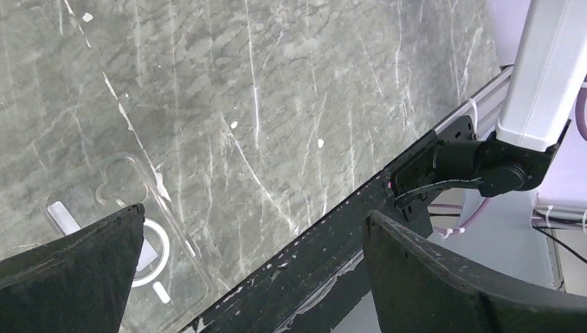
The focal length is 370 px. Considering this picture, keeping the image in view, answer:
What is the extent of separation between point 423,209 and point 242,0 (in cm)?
35.1

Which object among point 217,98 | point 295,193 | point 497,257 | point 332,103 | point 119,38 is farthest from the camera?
point 497,257

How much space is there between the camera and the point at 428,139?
530 millimetres

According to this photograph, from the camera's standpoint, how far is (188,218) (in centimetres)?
31.4

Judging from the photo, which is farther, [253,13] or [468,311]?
[253,13]

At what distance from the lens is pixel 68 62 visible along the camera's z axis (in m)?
0.26

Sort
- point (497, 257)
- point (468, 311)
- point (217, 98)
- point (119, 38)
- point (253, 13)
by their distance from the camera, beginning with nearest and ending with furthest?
point (468, 311) → point (119, 38) → point (217, 98) → point (253, 13) → point (497, 257)

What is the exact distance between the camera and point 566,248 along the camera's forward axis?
0.76 meters

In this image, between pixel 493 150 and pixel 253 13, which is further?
pixel 493 150

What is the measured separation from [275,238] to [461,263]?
288 millimetres

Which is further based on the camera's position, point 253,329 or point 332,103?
point 332,103

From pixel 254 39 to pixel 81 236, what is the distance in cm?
28.8

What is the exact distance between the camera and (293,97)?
0.38 metres

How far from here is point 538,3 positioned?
1.070ft

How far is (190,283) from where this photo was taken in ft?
1.04

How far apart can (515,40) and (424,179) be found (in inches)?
13.68

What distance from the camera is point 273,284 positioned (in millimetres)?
370

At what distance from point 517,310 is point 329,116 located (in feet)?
1.19

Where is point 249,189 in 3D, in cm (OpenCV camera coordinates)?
(-4.2, 2.2, 35.2)

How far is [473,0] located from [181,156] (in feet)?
1.75

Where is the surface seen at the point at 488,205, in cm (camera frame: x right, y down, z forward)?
(32.0, 6.4, 63.3)

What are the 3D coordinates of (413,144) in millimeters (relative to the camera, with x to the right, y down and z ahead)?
(159, -29, 511)

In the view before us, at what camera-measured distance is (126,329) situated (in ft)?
0.93
